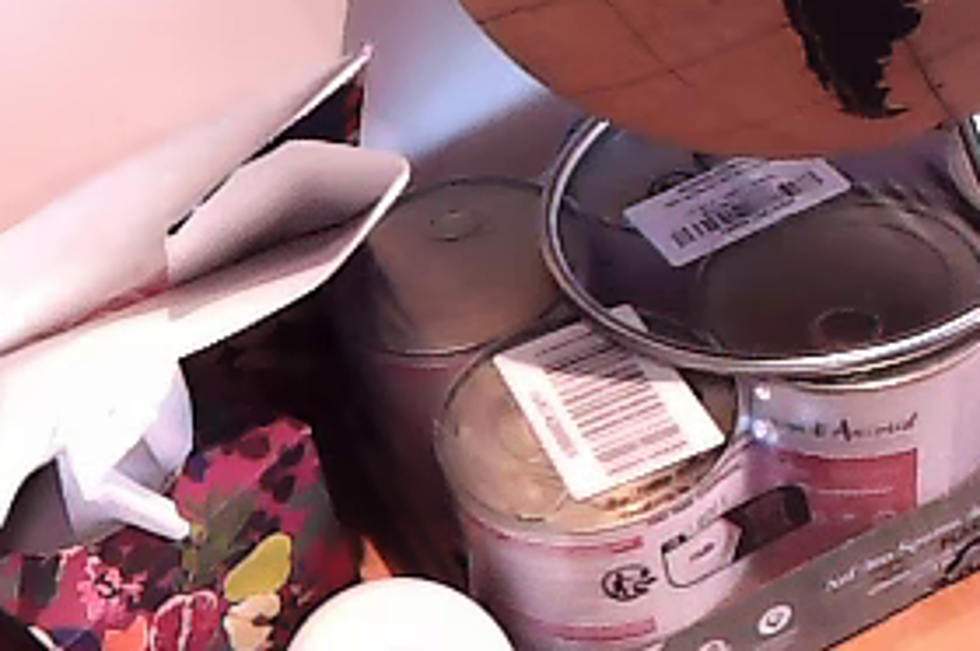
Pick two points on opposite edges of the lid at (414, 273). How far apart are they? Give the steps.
Physical size ≈ 7.7 cm
Opposite edges: (344, 288), (539, 249)
Apparent size = √((539 − 344)² + (288 − 249)²) = 199 px
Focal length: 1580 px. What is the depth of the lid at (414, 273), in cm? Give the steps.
Depth = focal length × physical size ÷ apparent size = 1580 × 7.7 ÷ 199 = 61.1 cm
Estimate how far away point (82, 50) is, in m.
0.59
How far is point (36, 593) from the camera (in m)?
0.49
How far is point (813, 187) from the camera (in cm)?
57.7
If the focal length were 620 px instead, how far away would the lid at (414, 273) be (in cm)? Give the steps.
Depth = focal length × physical size ÷ apparent size = 620 × 7.7 ÷ 199 = 24.0 cm
